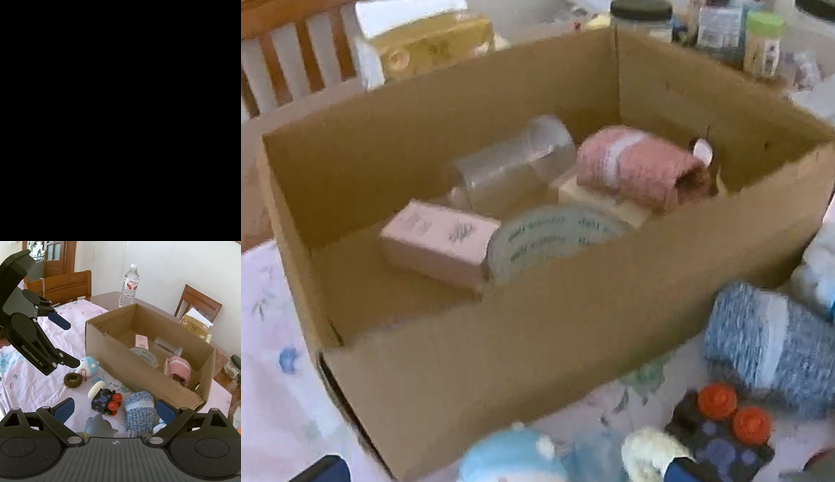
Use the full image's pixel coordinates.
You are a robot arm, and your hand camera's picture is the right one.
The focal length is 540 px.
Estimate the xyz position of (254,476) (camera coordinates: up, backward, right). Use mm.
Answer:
(-120, -236, -150)

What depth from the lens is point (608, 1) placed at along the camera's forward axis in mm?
1203

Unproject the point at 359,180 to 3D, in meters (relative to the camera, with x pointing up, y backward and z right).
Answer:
(0.046, -0.367, -0.125)

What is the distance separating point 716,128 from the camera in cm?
36.5

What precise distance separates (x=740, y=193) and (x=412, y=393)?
0.535 feet

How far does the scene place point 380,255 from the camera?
36.4cm

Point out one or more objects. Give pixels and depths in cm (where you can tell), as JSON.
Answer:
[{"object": "pink knitted roll", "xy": [633, 169], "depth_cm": 32.8}, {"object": "blue knitted roll", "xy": [777, 357], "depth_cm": 24.0}, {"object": "pink box", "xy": [438, 237], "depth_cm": 33.2}, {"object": "clear cup", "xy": [514, 166]}, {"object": "tape roll", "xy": [550, 237], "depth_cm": 33.0}, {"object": "open cardboard box", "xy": [550, 313], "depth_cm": 20.7}]

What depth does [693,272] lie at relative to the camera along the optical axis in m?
0.244

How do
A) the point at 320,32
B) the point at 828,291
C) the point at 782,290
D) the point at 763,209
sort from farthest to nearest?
the point at 320,32 > the point at 782,290 > the point at 828,291 > the point at 763,209

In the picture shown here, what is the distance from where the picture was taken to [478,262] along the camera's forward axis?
31.2cm

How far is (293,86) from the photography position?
117.2 cm

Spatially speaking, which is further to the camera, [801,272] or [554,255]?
[554,255]

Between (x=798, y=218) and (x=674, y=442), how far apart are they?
0.147 meters

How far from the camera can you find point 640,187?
326 millimetres

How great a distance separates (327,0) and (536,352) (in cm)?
116.8

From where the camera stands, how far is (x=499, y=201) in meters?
0.380

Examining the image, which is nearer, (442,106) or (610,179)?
(610,179)

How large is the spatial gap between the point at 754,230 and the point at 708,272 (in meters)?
0.033
